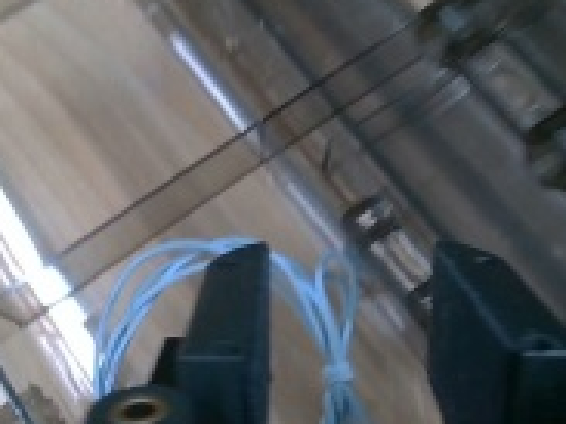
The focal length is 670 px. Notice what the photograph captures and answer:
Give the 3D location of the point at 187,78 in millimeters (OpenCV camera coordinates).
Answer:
(-28, -39, 203)

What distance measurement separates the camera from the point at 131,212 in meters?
0.184

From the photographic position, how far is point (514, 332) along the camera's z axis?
0.072 meters

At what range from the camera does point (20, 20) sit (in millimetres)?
209

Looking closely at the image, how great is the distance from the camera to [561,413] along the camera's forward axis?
0.228 feet

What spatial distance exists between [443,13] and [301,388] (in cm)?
9.8

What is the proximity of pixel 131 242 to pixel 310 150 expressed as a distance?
0.182 feet

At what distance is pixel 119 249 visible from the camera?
17.9cm

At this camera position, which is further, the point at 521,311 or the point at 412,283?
the point at 412,283

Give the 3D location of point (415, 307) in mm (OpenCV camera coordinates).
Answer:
(35, 26, 177)

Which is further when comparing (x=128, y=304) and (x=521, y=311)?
(x=128, y=304)

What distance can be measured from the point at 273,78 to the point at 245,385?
0.130 meters

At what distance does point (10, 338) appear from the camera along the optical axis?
0.166 m

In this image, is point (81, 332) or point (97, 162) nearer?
point (81, 332)

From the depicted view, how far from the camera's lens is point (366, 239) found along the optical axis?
0.600 ft

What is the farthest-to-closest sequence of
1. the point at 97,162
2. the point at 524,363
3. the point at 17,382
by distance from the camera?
1. the point at 97,162
2. the point at 17,382
3. the point at 524,363

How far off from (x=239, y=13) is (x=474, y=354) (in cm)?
13.1

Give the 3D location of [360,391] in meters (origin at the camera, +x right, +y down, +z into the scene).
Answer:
(0.019, 0.045, 0.166)

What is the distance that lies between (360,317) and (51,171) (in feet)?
0.306

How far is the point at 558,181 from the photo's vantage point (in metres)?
0.097

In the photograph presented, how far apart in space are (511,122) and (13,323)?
0.422 ft

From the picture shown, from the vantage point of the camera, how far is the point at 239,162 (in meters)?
0.192

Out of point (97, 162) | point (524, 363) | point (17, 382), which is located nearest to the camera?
point (524, 363)
